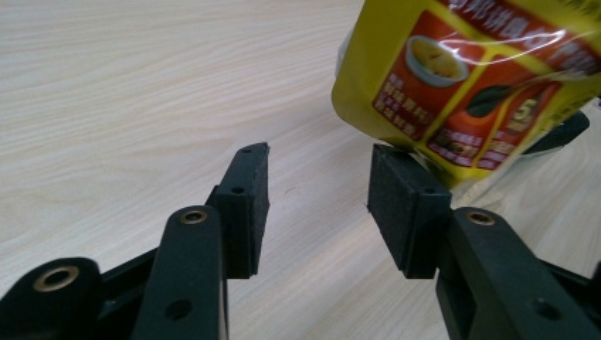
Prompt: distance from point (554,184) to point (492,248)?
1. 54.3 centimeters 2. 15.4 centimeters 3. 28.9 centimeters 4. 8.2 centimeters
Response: 3.

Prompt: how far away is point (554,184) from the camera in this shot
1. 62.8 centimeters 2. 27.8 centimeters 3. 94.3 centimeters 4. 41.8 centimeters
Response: 2.

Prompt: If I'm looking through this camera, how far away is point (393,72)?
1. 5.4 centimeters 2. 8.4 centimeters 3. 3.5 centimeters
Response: 2.

